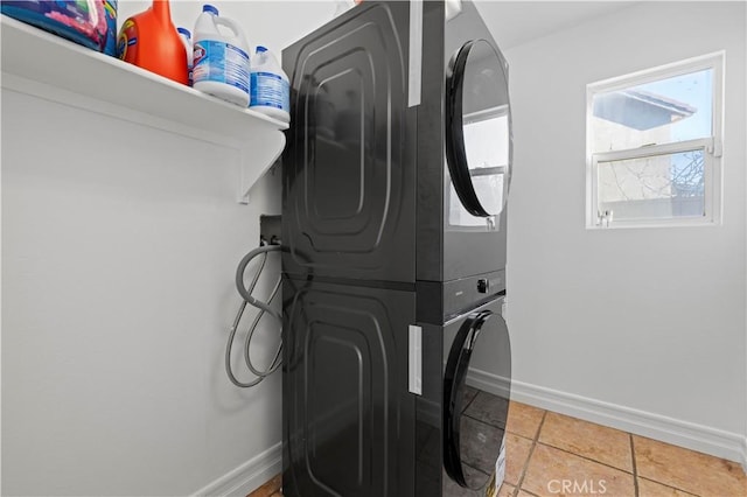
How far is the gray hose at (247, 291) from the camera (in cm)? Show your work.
Opposite edges: (273, 244), (273, 316)
Actual size ≈ 30.5 cm
Size in the image = 316 − 244 = 72 px
Focal length ≈ 330 px
Depth = focal length × actual size ÷ size in the image = 330 × 30.5 ÷ 72 = 139.8 cm
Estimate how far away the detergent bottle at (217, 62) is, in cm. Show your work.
Opposite edges: (217, 8), (217, 98)
Actual size ≈ 28.1 cm
Size in the image = 98 − 8 = 90 px
Depth = focal length × actual size ÷ size in the image = 330 × 28.1 ÷ 90 = 103.0 cm
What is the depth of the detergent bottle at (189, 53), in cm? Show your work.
Opposite edges: (180, 26), (192, 85)
Actual size ≈ 20.7 cm
Size in the image = √((192 − 180)² + (85 − 26)²) = 60 px
Depth = focal length × actual size ÷ size in the image = 330 × 20.7 ÷ 60 = 113.8 cm
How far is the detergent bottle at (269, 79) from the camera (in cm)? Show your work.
Opposite edges: (266, 47), (266, 115)
Actual size ≈ 25.3 cm
Size in the image = 115 − 47 = 68 px
Depth = focal length × actual size ÷ size in the image = 330 × 25.3 ÷ 68 = 122.8 cm
